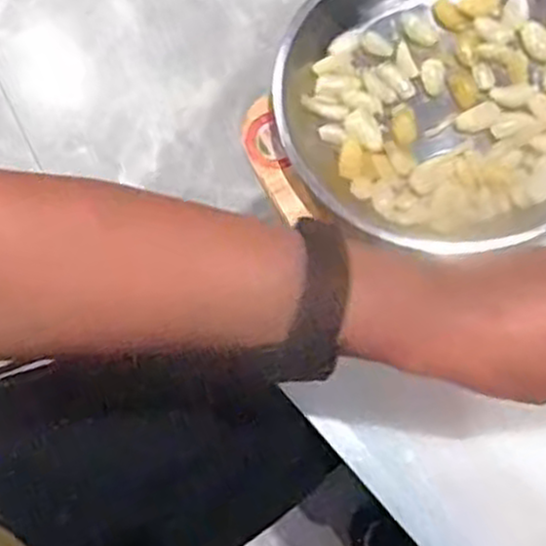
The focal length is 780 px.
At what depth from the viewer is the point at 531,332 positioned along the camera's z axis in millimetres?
352

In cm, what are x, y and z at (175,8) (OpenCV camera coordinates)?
(-14.7, -39.6, 115.6)

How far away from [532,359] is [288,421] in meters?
0.183

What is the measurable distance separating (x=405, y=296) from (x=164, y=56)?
0.892 metres

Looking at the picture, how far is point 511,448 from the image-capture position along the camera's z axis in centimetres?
49.3

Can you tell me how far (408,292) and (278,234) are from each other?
0.203ft

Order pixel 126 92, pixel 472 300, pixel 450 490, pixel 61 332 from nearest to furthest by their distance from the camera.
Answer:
pixel 61 332
pixel 472 300
pixel 450 490
pixel 126 92

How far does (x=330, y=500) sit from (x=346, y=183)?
1.965 feet

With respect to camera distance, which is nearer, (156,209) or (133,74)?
(156,209)

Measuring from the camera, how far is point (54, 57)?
1146 mm

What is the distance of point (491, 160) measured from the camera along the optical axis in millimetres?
511

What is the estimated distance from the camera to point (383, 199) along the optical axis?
0.509 m

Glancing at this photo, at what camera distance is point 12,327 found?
288mm

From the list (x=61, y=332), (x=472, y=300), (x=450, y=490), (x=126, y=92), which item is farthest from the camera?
(x=126, y=92)

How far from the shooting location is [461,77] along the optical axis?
529 mm

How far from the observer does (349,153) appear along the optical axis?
0.522m

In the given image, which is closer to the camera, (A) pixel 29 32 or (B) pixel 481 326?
(B) pixel 481 326

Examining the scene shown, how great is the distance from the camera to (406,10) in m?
0.546

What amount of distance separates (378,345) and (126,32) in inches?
36.71

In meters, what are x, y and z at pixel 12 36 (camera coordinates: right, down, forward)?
(-0.389, -0.353, 1.157)

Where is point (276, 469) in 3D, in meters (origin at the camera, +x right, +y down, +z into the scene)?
(0.002, 0.125, 0.508)

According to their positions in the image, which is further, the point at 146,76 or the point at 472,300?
the point at 146,76

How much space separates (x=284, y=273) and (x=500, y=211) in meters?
0.231
